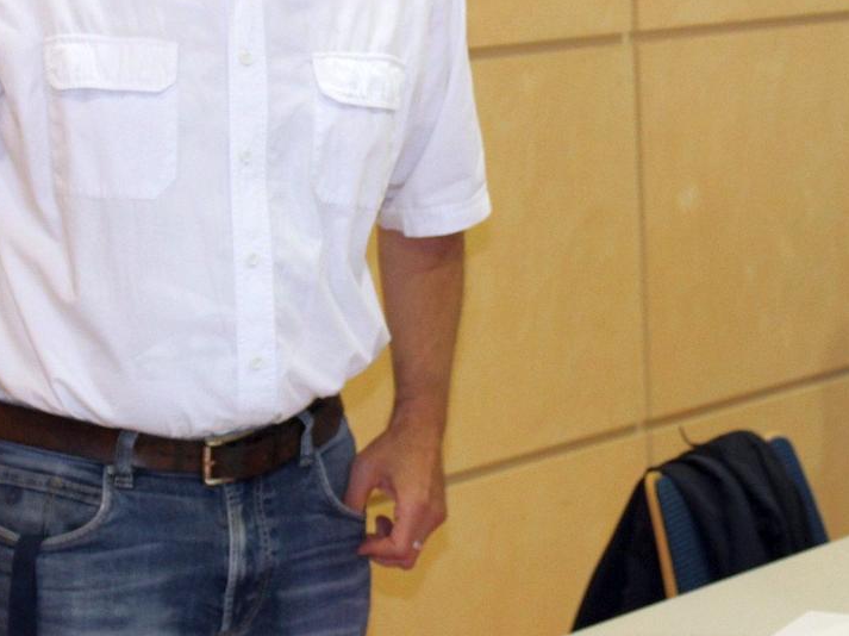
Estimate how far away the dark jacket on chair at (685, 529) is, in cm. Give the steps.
Endpoints: (572, 625), (826, 535)
Physical span ≈ 35.9 cm
Span in pixels = √((826 − 572)² + (625 − 535)²) = 269 px
Focal length ≈ 2190 px
Distance from the camera = focal length × physical span / span in pixels = 2190 × 35.9 / 269 = 292.3 cm
